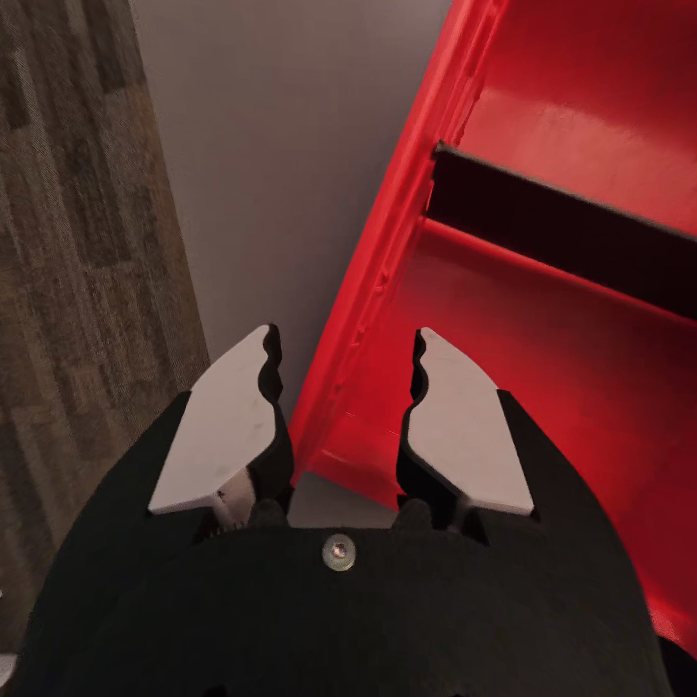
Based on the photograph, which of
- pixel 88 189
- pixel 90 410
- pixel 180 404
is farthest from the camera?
pixel 90 410

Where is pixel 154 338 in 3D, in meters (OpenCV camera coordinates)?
(-0.679, -0.035, 1.022)

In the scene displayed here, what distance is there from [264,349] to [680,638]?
22.6 cm

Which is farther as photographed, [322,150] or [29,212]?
[29,212]

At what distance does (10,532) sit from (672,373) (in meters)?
2.13

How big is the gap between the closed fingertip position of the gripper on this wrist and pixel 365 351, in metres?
0.02

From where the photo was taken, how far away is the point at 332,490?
209 mm

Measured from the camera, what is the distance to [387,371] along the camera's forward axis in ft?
0.62

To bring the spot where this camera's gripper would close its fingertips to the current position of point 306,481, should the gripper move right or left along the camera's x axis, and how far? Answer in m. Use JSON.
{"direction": "left", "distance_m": 0.030}

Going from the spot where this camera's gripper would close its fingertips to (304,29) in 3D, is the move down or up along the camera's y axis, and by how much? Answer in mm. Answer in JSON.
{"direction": "up", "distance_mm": 176}

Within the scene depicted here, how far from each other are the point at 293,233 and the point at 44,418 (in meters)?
1.53

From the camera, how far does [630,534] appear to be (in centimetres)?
17.0

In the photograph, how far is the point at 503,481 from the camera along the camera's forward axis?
6.5cm

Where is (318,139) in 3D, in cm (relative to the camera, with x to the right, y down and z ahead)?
(-1.8, -12.7, 17.7)

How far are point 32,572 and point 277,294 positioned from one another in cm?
200.5

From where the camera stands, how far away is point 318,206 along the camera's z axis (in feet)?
0.60

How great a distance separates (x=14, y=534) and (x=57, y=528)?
238mm

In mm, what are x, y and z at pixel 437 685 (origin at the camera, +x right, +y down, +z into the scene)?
(11, 43, 37)

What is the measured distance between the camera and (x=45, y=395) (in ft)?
3.69

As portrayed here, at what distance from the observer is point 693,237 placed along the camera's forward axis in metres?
0.10

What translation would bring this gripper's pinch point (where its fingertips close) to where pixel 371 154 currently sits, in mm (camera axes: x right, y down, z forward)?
(14, -107, 30)

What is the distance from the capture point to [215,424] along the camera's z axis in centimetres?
7.9

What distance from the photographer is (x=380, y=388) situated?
191 millimetres

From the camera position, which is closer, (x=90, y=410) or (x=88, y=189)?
(x=88, y=189)

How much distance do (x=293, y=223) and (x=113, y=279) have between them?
1.14 m

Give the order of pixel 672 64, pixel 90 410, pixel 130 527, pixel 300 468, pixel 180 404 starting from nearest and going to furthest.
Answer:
pixel 130 527 → pixel 180 404 → pixel 300 468 → pixel 672 64 → pixel 90 410

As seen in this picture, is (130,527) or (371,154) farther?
(371,154)
